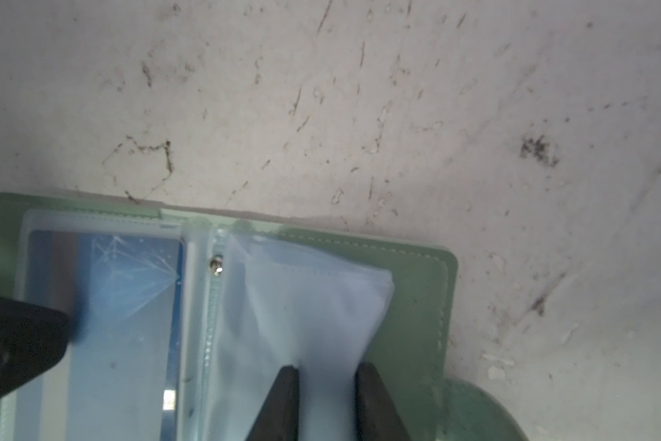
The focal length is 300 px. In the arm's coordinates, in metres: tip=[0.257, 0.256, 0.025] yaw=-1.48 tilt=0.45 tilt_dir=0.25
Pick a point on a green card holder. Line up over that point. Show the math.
Green card holder: at (419, 282)
Where the gripper would land: (326, 376)
Offset right in the picture: about 0.031 m
Offset up in the picture: about 0.028 m
Picture right, in the arm's axes = (cos(yaw), sin(yaw)) = (cos(-1.48), sin(-1.48)) = (0.091, -0.996)
Picture up, in the arm's axes = (-sin(yaw), cos(yaw)) = (0.996, 0.091)
Move = offset right * picture right + offset up * picture up = 0.031 * (0.091, -0.996) + 0.028 * (0.996, 0.091) = (0.031, -0.028) m
Goal = tip + move = (0.257, 0.256) + (0.031, -0.028) = (0.288, 0.228) m
Length of the move = sqrt(0.031^2 + (-0.028)^2) = 0.042 m
Lined up to begin with (within 0.02 m)? 0.042 >= 0.02, so no
